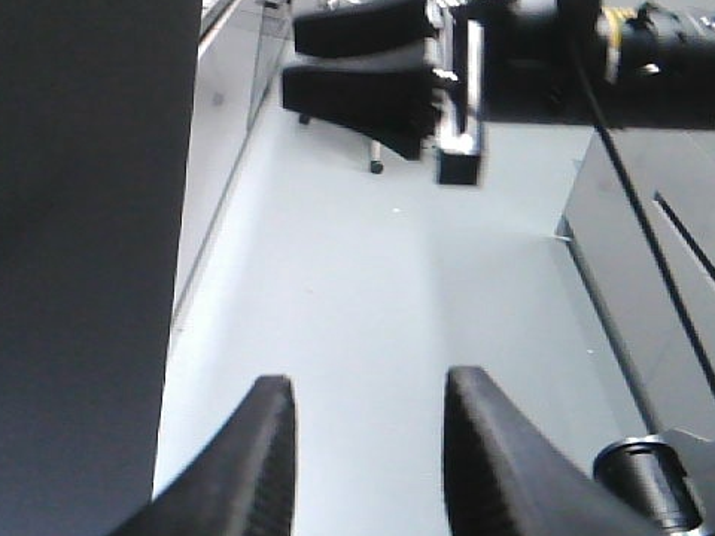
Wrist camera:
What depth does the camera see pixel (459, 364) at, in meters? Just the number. 1.928
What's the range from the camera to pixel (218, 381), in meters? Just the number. 1.708
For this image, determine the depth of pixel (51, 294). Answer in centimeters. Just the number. 40.6
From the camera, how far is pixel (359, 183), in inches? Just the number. 102.7
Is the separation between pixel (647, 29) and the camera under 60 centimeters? Yes
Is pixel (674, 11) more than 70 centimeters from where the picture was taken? No
